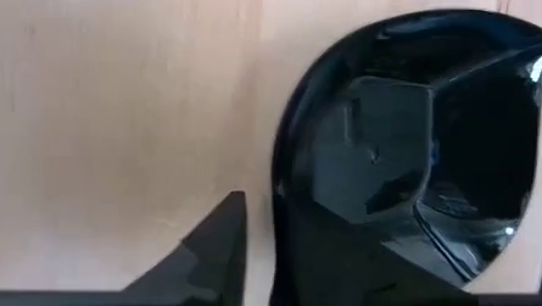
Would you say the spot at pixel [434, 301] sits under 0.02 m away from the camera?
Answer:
No.
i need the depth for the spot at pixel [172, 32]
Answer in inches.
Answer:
3.8 in.
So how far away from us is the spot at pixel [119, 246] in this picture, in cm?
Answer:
10.8 cm.
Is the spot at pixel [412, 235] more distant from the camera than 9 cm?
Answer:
Yes.
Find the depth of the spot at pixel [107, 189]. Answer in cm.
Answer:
10.2 cm.
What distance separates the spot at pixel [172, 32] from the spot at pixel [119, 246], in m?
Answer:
0.060 m.
